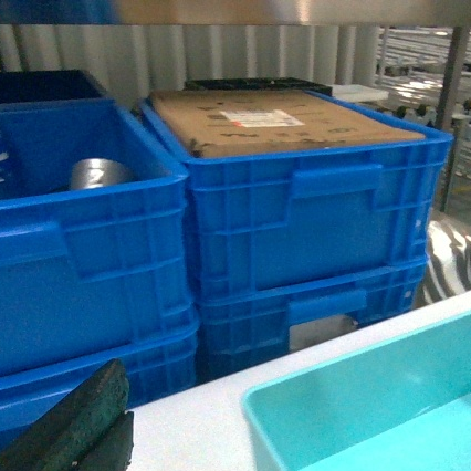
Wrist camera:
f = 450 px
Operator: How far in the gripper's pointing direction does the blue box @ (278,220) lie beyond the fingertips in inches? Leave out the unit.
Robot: 14.2
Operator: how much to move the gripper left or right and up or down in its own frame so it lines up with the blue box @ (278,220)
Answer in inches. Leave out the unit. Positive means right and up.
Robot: -0.1, -4.7
